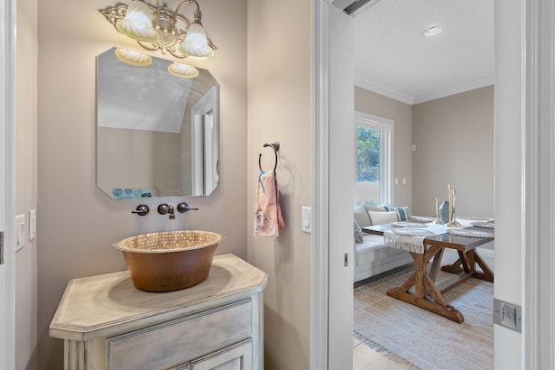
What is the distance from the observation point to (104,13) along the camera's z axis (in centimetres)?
135

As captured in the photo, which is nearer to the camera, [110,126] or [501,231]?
[501,231]

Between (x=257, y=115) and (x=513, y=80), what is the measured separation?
126cm

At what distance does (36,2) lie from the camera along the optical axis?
118 centimetres

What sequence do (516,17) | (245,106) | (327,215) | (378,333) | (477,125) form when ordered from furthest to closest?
(477,125) > (378,333) > (245,106) > (327,215) > (516,17)

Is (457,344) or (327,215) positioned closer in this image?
(327,215)

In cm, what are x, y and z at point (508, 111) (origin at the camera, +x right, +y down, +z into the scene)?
(57, -18, 65)

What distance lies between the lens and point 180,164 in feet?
5.13

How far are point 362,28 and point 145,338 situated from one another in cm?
320

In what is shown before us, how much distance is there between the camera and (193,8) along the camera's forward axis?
5.16 feet

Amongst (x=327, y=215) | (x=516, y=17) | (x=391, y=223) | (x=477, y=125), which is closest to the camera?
(x=516, y=17)

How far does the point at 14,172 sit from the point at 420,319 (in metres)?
2.88

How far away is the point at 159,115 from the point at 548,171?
1.61m

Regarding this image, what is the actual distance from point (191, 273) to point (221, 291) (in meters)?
0.15

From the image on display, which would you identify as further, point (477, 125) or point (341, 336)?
point (477, 125)

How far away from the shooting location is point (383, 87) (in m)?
4.58

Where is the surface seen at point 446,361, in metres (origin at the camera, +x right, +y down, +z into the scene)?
(1.16, 1.21, 1.83)

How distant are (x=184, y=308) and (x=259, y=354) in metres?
0.45

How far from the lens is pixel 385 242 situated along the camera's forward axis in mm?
2826

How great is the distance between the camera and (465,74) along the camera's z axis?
13.1 ft

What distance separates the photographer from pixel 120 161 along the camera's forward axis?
1.39m

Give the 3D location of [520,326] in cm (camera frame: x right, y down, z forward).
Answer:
(58, 34, 64)

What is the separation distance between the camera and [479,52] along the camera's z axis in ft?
10.8
